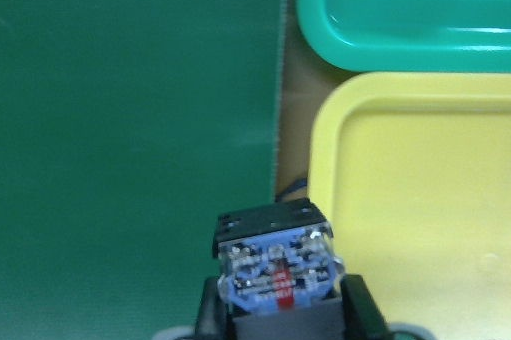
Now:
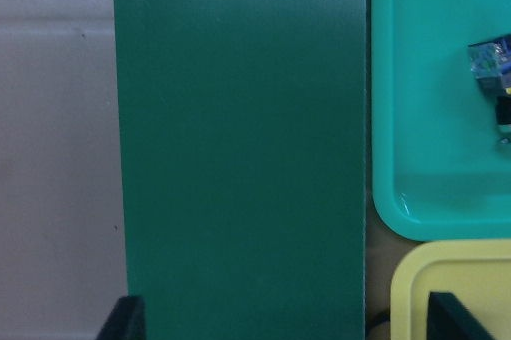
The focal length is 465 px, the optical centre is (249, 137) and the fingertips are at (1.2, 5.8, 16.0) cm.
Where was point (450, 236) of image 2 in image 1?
[392, 67]
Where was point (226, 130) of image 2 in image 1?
out of view
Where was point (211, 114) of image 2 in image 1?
out of view
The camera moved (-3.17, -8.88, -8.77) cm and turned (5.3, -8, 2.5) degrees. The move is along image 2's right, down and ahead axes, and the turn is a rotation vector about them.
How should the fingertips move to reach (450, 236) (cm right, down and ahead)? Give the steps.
In image 1: (392, 67)
Lens distortion: small
Corrected for the turn = (392, 67) rotated by (-5.3, 8, -2.5) degrees = (462, 100)
Parallax in y = 100 - 236 = -136 px
Pixels from centre = 100 - 137 = -37 px
Depth = (focal length * move down - pixels from centre * move ahead) / parallax = (465 * (-8.88) - (-37) * (-8.77)) / (-136) = (-4129.2 - 324.49) / (-136) = -4453.69 / (-136) = 32.7 cm
Right of the camera = (x - centre x) * depth / focal length = (450 - 249) * 32.7 / 465 = 14.1 cm
Down from the camera = (y - centre y) * depth / focal length = (236 - 137) * 32.7 / 465 = 7.0 cm
From the fingertips = (right, down, depth) - fingertips = (14.1, 7.0, 32.7) - (1.2, 5.8, 16.0) = (12.9, 1.2, 16.7) cm
Would the fingertips close on that exact spot? no
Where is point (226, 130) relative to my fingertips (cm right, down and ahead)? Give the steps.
In image 1: out of view, so can't triangulate
Depth by eye ≈ 27.9 cm
Right of the camera = (x - centre x) * depth / focal length = (226 - 249) * 27.9 / 465 = -1.4 cm
Down from the camera = (y - centre y) * depth / focal length = (130 - 137) * 27.9 / 465 = -0.4 cm
From the fingertips = (right, down, depth) - fingertips = (-1.4, -0.4, 27.9) - (1.2, 5.8, 16.0) = (-2.6, -6.2, 11.9) cm
Would the fingertips close on that exact spot? no
